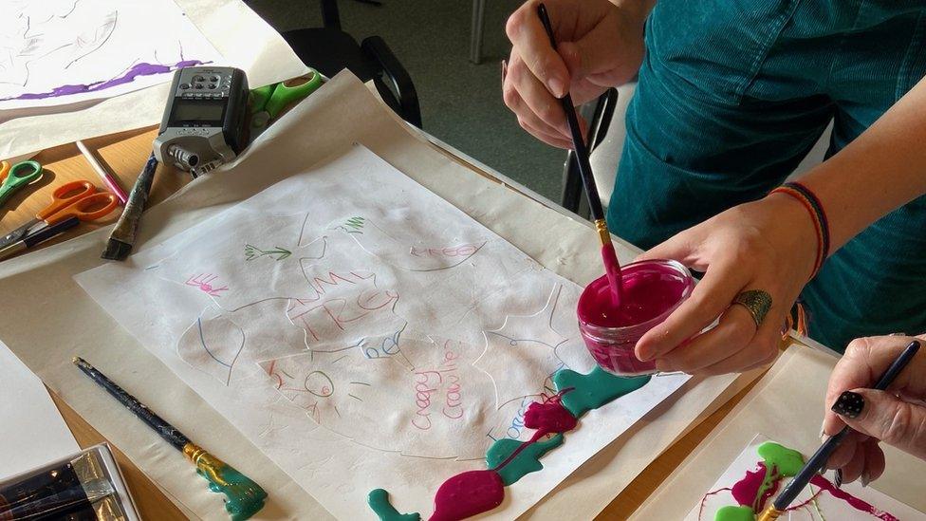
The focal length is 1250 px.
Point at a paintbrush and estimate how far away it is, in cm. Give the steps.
Pixel: (831, 442)
Edge pixels: (765, 520), (918, 342)
Size in the image = sqrt((918 - 765)^2 + (520 - 342)^2) = 235 px
Actual size: about 14.3 cm
Depth = focal length * actual size / size in the image = 1250 * 14.3 / 235 = 76.1 cm
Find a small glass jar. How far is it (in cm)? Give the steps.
Pixel: (626, 337)
Edge pixels: (595, 361), (675, 261)
Size in the image = sqrt((675 - 595)^2 + (361 - 261)^2) = 128 px
Actual size: about 8.7 cm
Depth = focal length * actual size / size in the image = 1250 * 8.7 / 128 = 85.0 cm
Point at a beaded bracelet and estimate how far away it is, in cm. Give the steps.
Pixel: (814, 216)
Edge pixels: (796, 181), (825, 259)
Size in the image = sqrt((825 - 796)^2 + (259 - 181)^2) = 83 px
Actual size: about 5.7 cm
Depth = focal length * actual size / size in the image = 1250 * 5.7 / 83 = 85.8 cm
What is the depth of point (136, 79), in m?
1.16
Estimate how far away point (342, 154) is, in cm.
108.6
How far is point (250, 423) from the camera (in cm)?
84.7
